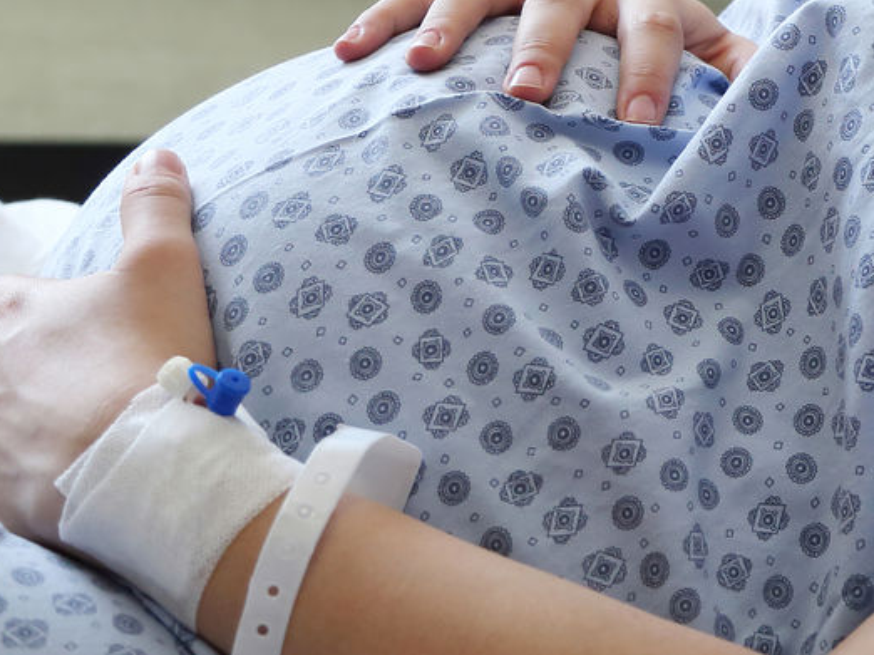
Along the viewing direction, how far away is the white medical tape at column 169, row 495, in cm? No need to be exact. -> Looks like 66 centimeters.
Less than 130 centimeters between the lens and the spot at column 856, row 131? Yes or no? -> yes
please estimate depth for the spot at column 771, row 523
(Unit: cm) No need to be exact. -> 71 centimeters from the camera.
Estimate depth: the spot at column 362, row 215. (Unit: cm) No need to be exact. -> Looks like 74 centimeters.
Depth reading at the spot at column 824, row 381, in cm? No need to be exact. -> 72 centimeters or so.
